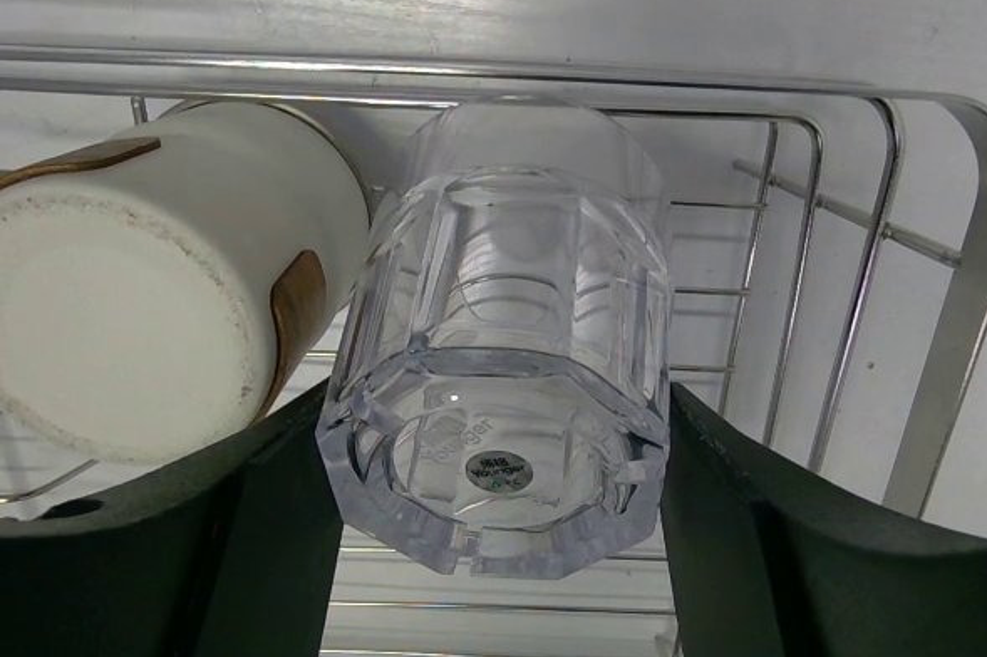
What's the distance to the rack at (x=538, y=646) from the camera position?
The camera is 325 millimetres from the rack at (x=538, y=646).
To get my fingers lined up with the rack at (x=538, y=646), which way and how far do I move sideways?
Close to 8 millimetres right.
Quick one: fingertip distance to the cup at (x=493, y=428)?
Estimated at 38 millimetres.
